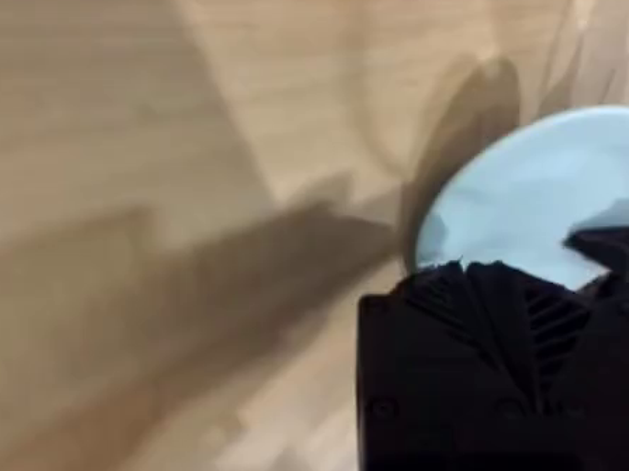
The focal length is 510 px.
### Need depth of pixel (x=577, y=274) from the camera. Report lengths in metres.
0.252 m

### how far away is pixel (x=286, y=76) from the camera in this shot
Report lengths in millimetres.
122 mm

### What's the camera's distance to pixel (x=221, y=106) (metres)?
0.113 m

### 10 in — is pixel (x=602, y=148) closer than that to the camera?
Yes

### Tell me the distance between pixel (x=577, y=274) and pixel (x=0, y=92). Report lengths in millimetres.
253 mm

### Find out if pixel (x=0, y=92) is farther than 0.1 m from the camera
No

